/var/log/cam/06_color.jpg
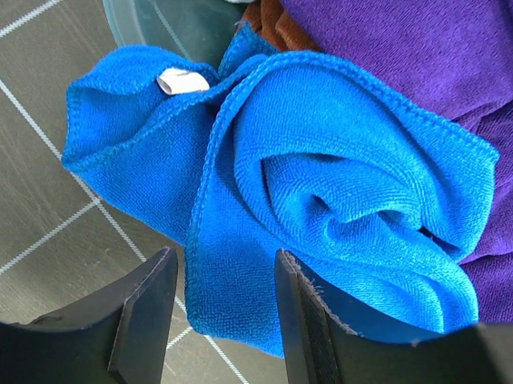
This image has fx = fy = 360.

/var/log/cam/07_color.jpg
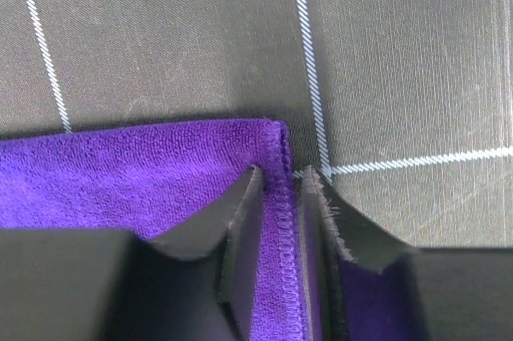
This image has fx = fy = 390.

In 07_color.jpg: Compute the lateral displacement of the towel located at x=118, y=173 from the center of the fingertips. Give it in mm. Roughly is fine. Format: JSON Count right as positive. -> {"right_mm": -66}
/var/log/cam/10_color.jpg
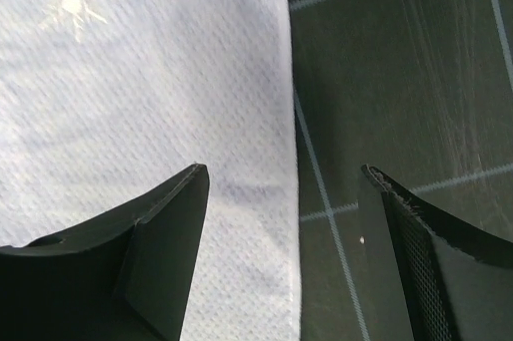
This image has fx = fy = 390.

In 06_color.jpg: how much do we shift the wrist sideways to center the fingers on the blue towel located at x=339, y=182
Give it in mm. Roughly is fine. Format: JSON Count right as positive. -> {"right_mm": 45}
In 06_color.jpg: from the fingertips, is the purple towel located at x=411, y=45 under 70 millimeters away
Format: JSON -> {"value": false}
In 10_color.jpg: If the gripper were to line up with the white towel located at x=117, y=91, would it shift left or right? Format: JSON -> {"value": "left"}
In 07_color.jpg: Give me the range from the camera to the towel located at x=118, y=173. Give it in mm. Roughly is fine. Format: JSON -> {"value_mm": 158}
